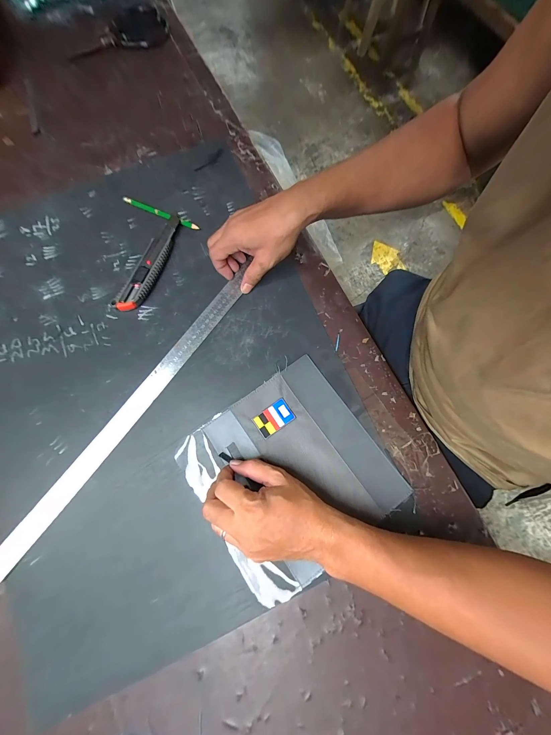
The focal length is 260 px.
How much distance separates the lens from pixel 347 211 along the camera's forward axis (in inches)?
13.48

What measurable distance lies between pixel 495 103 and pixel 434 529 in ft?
1.550

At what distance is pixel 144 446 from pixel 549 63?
1.762 ft

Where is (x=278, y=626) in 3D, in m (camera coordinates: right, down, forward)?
(0.004, 0.290, 0.291)

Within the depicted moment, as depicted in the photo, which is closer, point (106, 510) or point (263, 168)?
point (106, 510)

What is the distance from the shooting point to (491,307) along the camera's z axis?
256 mm

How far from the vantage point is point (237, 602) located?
0.973 ft

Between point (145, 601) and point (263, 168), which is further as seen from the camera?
point (263, 168)

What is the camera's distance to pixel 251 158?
0.457 meters

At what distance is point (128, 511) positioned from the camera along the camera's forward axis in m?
0.321

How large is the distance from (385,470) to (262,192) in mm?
468

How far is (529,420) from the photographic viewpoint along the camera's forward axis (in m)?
0.252

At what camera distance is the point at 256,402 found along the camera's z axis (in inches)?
13.60

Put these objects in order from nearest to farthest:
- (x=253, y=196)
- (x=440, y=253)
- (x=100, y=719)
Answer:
(x=100, y=719)
(x=253, y=196)
(x=440, y=253)

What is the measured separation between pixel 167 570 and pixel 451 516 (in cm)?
34.8

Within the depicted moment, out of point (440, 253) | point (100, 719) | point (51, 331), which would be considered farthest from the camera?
point (440, 253)

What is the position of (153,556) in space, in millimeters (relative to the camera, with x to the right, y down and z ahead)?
(-145, 224, 308)

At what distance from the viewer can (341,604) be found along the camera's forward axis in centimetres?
29.8

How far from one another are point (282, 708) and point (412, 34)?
293.3 centimetres

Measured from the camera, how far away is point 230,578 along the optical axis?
0.989 ft

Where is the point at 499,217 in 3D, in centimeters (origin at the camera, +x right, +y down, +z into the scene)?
(20.8, -13.9, 24.1)

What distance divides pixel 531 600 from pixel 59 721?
0.467m

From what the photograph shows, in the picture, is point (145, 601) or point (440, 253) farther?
point (440, 253)
